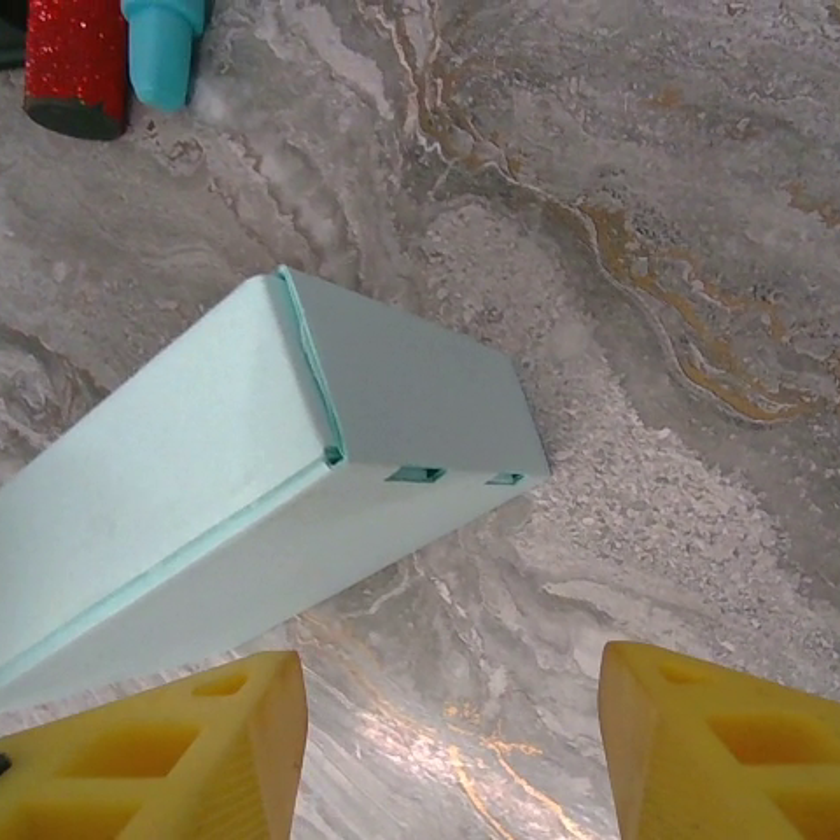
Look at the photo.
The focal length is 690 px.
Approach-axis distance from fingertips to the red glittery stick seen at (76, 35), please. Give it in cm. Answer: 26.2
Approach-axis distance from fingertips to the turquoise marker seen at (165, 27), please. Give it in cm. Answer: 24.8
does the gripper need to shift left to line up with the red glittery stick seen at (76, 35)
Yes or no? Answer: Yes
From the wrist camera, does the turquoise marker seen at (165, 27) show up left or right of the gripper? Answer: left
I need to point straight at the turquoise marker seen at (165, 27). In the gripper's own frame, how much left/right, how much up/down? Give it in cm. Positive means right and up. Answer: (-11.4, 9.9)
